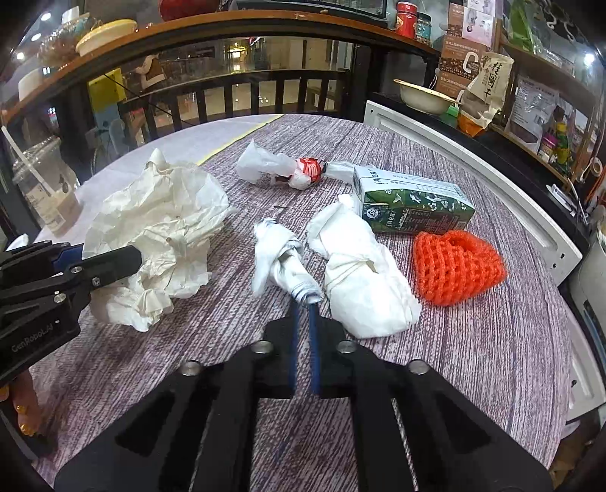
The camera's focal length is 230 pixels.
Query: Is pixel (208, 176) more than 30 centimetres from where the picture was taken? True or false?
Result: False
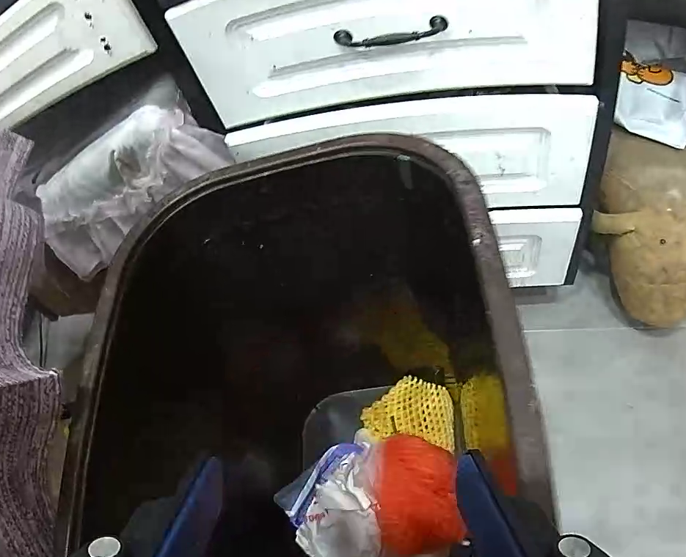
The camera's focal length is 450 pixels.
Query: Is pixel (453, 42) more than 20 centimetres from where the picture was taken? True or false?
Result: True
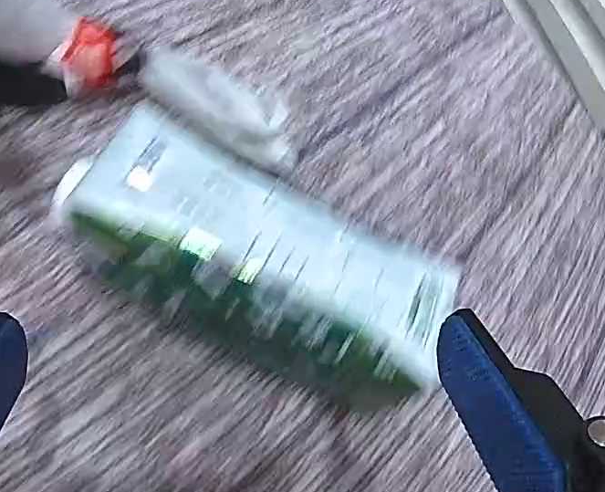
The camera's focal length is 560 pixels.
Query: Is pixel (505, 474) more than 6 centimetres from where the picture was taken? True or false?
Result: True
